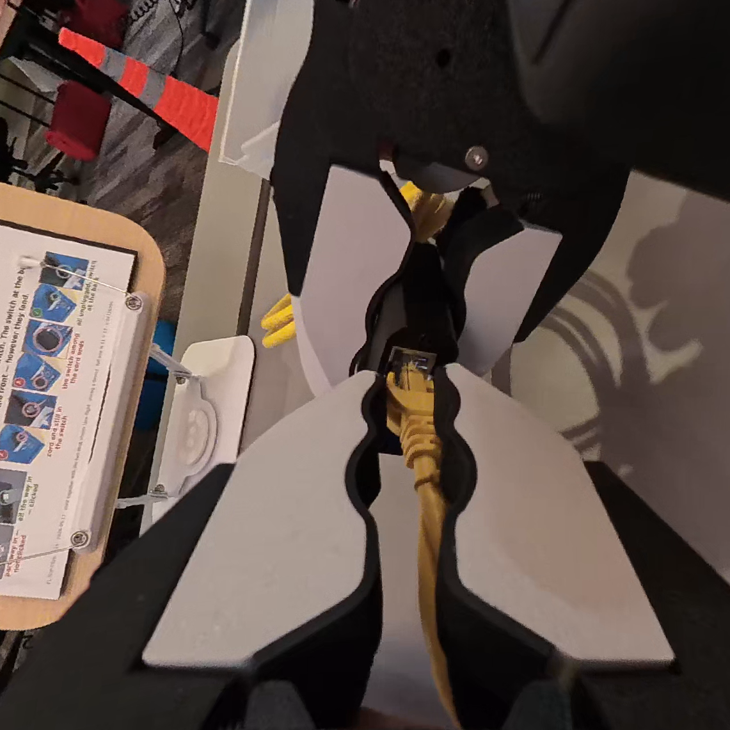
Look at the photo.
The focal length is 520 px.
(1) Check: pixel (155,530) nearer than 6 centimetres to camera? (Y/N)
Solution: N
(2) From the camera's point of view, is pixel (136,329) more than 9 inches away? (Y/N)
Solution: Y
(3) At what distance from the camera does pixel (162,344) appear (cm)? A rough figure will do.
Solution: 218 centimetres or so.
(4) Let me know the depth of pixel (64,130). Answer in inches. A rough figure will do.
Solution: 160 inches, roughly.
